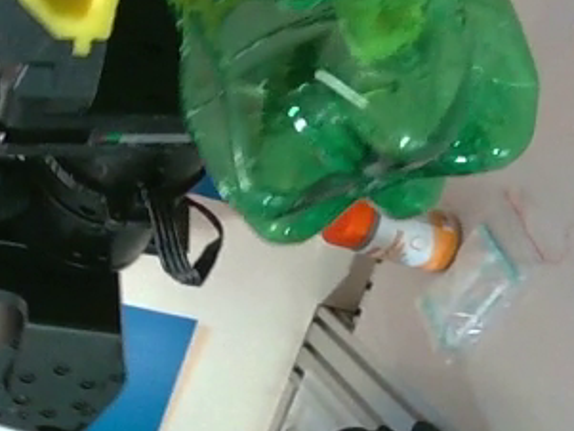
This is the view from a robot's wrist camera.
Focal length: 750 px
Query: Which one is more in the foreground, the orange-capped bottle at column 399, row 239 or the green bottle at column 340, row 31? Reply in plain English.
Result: The green bottle is nearer.
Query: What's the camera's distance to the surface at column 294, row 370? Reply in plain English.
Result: Maybe 80.9 centimeters.
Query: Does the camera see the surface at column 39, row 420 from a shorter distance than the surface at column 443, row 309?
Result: Yep.
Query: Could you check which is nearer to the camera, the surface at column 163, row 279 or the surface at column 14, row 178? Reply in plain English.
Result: the surface at column 14, row 178
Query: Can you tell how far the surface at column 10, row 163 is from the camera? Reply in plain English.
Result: 23.9 centimeters from the camera.
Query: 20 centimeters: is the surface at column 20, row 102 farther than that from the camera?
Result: Nope.
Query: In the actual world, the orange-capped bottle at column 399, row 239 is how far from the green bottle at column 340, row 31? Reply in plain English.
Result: Around 48.9 centimeters, point to point.
